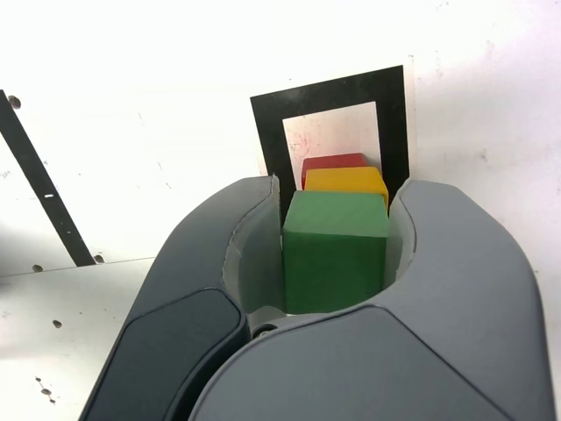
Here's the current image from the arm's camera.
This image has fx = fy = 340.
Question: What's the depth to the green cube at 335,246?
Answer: 11.1 cm

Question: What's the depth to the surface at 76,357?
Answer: 35.7 cm

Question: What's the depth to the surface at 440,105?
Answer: 21.6 cm

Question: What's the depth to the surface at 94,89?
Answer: 23.2 cm

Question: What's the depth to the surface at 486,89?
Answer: 20.9 cm

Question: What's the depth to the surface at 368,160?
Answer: 23.6 cm

